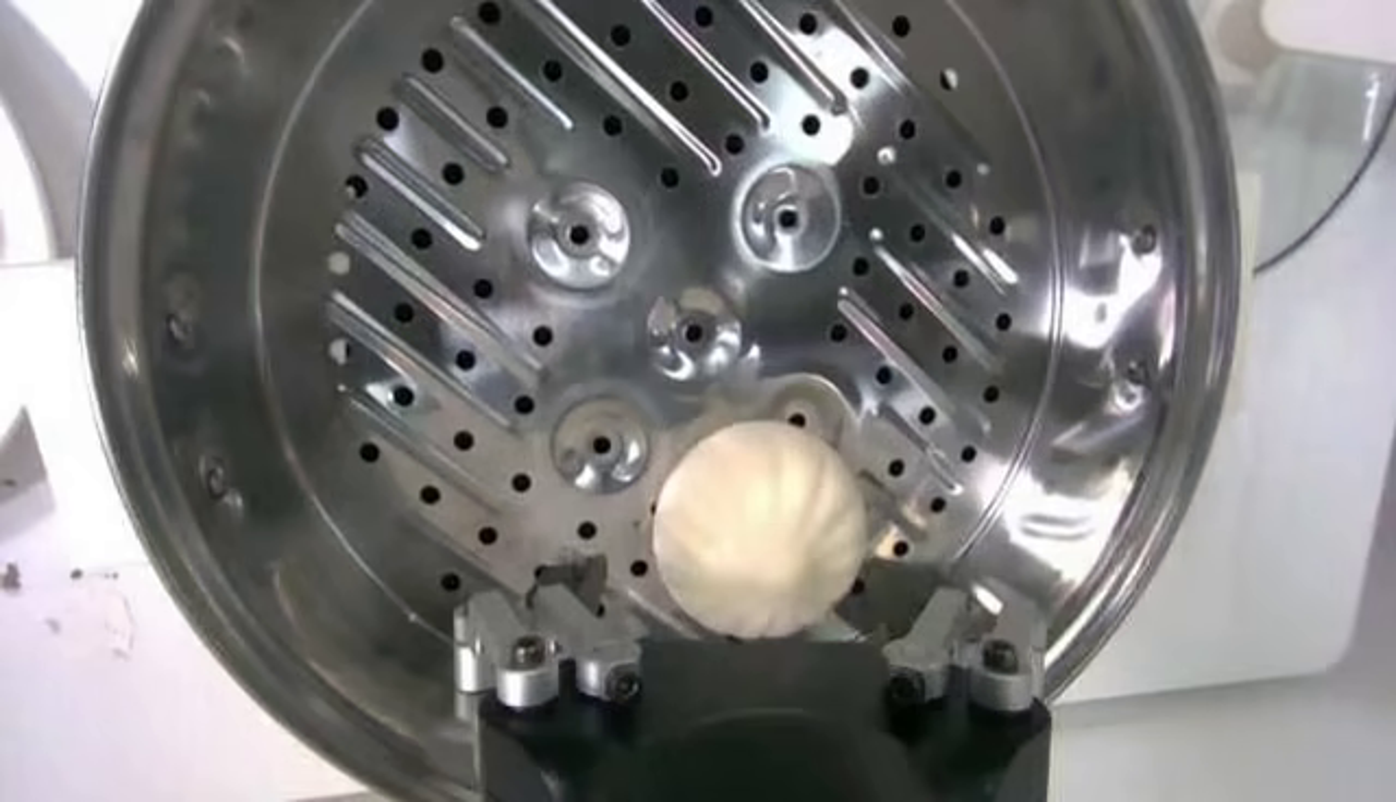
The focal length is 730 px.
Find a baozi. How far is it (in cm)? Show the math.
Pixel: (760, 528)
Endpoints: (653, 528), (869, 528)
Size in pixels = 869 - 653 = 216 px
Actual size: about 7.3 cm
Distance = focal length * actual size / size in pixels = 730 * 7.3 / 216 = 24.7 cm
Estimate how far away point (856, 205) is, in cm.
25.5
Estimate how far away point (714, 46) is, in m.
0.23
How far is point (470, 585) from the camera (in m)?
0.26
